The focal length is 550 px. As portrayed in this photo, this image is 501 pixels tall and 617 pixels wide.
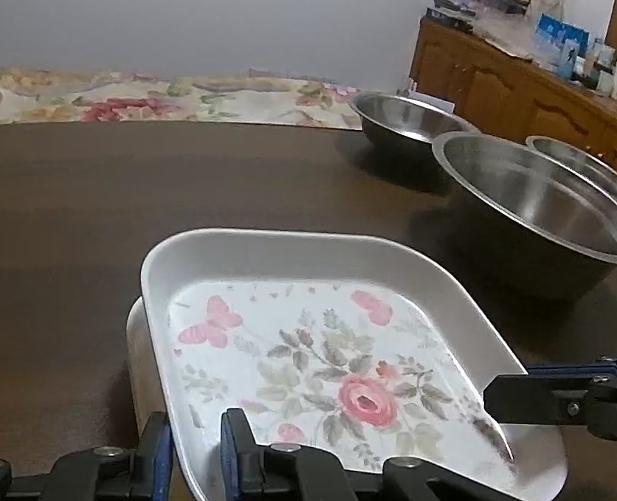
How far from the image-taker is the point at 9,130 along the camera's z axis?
0.40 m

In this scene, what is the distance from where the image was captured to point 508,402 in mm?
189

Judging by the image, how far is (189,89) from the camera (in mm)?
1385

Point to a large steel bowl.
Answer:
(541,215)

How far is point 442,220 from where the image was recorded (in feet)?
1.35

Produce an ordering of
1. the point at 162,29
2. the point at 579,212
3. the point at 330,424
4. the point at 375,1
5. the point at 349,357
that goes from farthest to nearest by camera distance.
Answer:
the point at 375,1 → the point at 162,29 → the point at 579,212 → the point at 349,357 → the point at 330,424

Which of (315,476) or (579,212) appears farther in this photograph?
(579,212)

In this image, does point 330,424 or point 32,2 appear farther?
point 32,2

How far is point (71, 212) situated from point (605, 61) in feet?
6.63

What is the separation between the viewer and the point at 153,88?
134.7cm

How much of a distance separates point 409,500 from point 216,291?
0.14m

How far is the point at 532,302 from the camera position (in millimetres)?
343

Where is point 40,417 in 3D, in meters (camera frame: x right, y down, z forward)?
(-0.101, 0.064, 0.185)

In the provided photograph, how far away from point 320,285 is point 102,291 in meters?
0.11

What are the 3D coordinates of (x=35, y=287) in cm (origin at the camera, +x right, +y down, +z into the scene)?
(-13.4, 1.7, 24.8)

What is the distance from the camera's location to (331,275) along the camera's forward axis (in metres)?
0.24

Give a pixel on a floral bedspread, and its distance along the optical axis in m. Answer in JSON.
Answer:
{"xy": [124, 97], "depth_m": 1.260}

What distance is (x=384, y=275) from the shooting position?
24.9cm

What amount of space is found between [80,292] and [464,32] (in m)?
2.22
